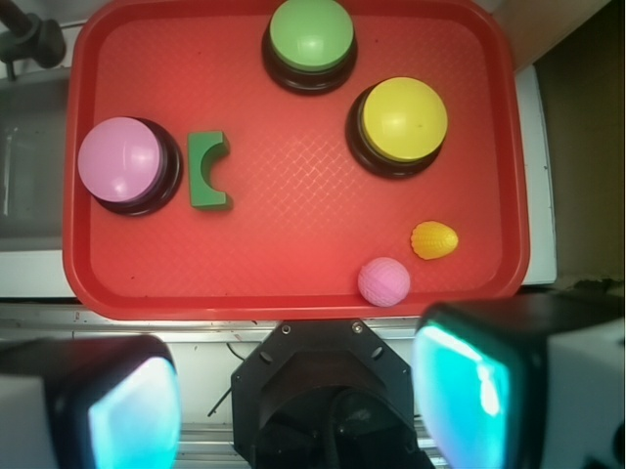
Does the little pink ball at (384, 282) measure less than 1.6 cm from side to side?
no

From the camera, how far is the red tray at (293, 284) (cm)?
28.3

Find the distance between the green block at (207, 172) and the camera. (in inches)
10.8

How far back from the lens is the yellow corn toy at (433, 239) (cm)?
25.4

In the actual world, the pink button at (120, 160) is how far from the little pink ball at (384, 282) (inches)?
9.0

